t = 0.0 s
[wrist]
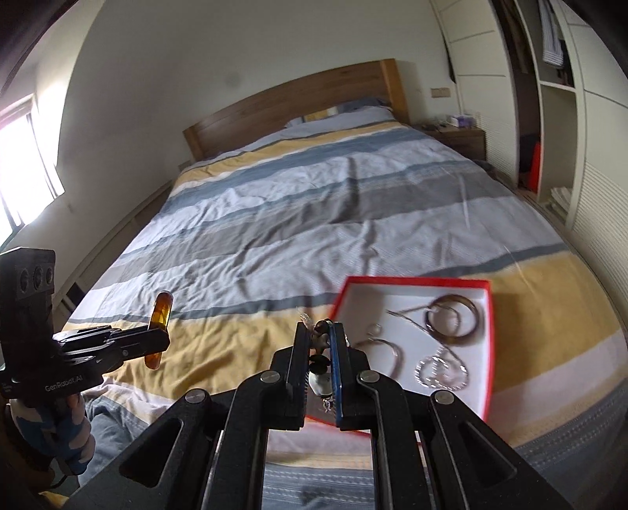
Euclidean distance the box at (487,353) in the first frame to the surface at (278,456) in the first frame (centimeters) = 26.8
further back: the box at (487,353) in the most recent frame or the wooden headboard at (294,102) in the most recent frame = wooden headboard
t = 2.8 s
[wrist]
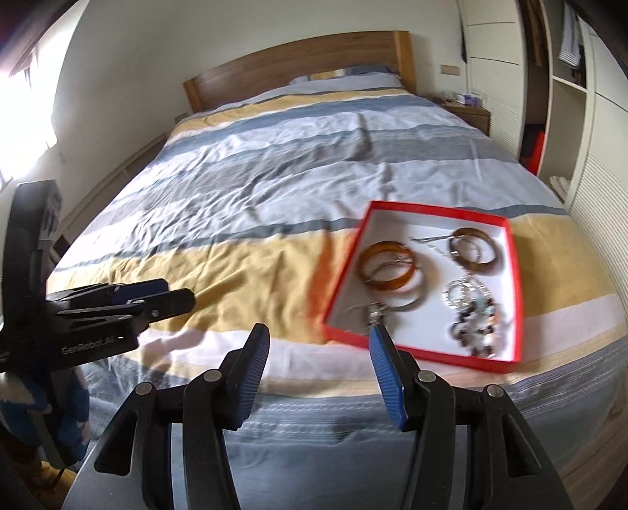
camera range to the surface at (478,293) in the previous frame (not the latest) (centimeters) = 27.4
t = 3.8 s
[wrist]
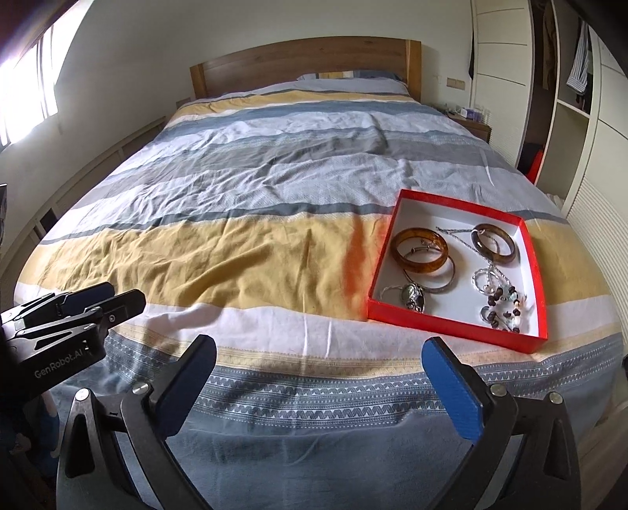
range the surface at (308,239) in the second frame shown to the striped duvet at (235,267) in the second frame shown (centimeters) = 11.9
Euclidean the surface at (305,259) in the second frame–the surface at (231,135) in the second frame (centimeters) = 100.3
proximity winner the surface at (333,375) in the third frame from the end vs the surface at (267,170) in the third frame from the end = surface at (333,375) in the third frame from the end
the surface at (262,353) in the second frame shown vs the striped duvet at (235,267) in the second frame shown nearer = surface at (262,353) in the second frame shown
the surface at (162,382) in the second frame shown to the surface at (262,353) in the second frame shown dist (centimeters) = 24.8
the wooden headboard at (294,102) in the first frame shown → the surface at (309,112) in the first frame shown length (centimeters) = 14.1
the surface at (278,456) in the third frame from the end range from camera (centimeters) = 21.1
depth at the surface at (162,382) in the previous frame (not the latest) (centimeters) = 23.6
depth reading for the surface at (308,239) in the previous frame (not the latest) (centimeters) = 35.6
